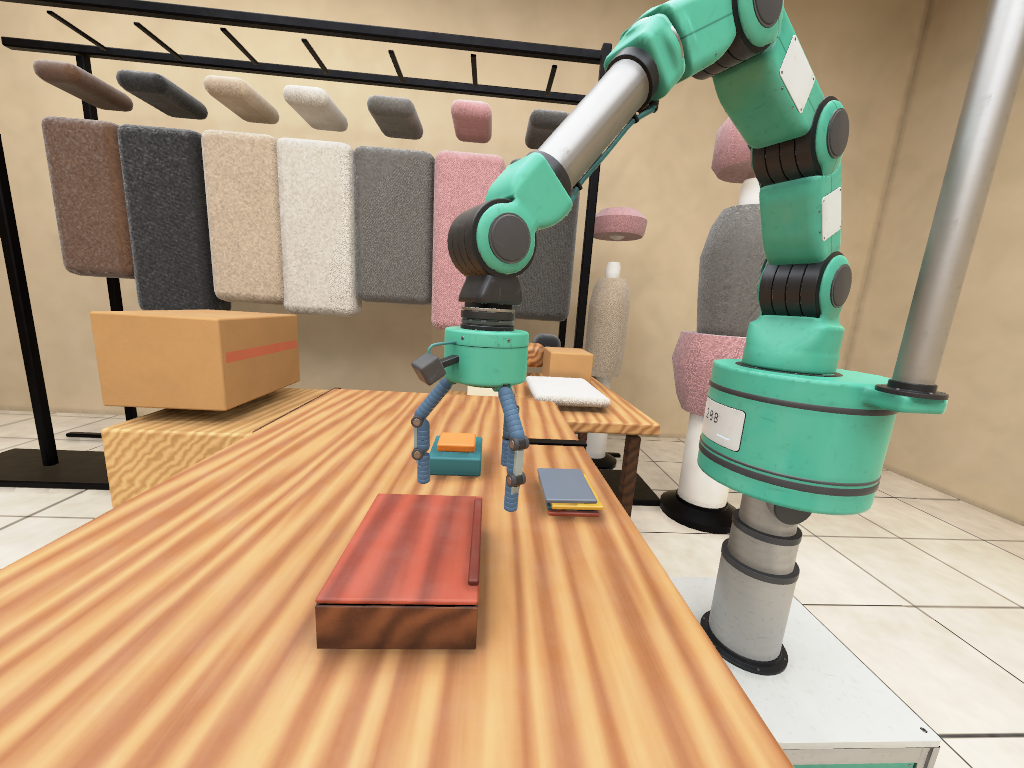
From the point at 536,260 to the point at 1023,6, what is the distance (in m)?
1.959

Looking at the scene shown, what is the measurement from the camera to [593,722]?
338 mm

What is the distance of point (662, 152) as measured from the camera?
3.179 metres

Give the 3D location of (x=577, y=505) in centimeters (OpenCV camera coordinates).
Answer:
(11.2, 20.8, 66.4)

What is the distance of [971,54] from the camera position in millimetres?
2779

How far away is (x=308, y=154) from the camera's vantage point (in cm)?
221.3

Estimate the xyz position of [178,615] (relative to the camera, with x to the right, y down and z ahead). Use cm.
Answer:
(-36.1, 25.1, 42.1)

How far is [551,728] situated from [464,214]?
1.630 feet

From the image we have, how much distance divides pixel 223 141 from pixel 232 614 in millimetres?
2691

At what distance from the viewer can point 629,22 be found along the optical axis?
298.1cm

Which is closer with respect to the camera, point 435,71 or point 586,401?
point 586,401

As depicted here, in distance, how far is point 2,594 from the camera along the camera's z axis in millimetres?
434

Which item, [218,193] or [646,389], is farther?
[646,389]

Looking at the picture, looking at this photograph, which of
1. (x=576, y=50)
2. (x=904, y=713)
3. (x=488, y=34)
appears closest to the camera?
(x=904, y=713)

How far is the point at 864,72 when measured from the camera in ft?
10.314

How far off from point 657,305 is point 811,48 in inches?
89.86

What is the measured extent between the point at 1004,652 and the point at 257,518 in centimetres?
247.2

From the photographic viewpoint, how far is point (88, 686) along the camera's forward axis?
342 mm

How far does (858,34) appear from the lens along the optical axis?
10.124 ft

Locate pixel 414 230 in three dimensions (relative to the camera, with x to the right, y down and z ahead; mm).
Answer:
(-588, -926, 2344)

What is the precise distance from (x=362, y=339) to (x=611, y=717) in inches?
132.68

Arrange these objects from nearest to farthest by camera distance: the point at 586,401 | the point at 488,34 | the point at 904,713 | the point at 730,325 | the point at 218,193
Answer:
the point at 904,713 → the point at 586,401 → the point at 730,325 → the point at 218,193 → the point at 488,34

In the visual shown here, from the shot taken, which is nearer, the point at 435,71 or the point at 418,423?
the point at 418,423
